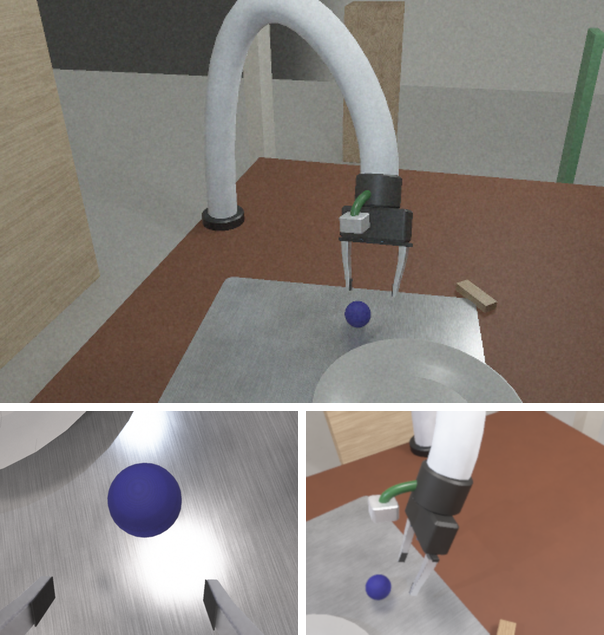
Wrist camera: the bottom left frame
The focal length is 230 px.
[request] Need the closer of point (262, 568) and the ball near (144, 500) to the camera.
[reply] ball near (144, 500)
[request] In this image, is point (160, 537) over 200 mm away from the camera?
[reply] No
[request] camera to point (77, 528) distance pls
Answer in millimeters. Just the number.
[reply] 153
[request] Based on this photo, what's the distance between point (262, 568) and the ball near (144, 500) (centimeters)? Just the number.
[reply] 7.9
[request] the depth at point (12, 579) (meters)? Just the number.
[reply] 0.152
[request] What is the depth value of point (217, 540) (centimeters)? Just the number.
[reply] 13.8
